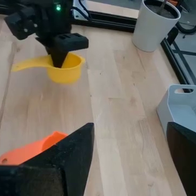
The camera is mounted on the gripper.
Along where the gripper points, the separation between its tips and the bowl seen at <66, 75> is 277 mm.
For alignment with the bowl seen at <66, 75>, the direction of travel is left.
